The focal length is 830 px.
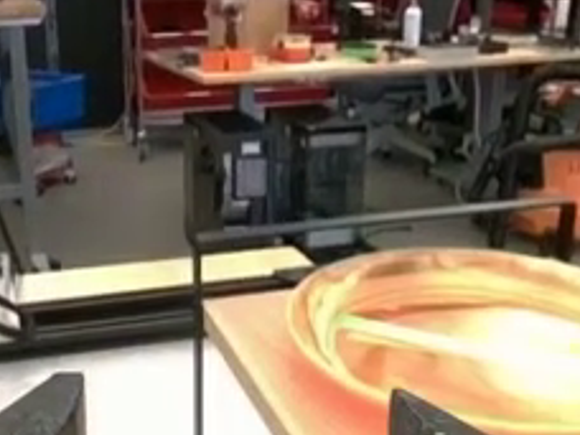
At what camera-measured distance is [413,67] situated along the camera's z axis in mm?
3017

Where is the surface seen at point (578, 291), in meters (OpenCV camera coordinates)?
(0.118, 0.032, 0.369)

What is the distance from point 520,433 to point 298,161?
8.788 feet

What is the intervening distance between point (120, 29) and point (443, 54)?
1614 mm

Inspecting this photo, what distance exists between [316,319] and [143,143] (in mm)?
3863

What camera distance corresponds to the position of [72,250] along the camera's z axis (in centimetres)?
293.2

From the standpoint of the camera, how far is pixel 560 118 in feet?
10.378

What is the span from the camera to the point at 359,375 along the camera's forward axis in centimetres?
31.1

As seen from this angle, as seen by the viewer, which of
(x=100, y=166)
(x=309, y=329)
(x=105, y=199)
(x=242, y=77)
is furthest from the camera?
(x=100, y=166)

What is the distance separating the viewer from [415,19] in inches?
135.01

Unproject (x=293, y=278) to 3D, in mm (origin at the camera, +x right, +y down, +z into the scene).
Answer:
(0, 54, 734)

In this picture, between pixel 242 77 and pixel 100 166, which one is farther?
pixel 100 166

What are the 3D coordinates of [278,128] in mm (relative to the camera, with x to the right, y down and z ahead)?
(-54, -302, 2874)

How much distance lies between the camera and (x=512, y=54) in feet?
10.704

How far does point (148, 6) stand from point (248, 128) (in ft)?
4.058

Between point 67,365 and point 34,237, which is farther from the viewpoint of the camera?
point 34,237

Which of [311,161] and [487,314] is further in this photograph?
[311,161]

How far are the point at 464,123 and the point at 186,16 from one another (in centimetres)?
133.8

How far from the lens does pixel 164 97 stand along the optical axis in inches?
148.39

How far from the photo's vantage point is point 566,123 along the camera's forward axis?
3143mm

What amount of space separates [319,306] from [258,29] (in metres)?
2.870

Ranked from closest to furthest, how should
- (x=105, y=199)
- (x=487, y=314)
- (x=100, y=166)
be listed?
(x=487, y=314) < (x=105, y=199) < (x=100, y=166)

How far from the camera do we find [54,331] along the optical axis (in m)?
0.621
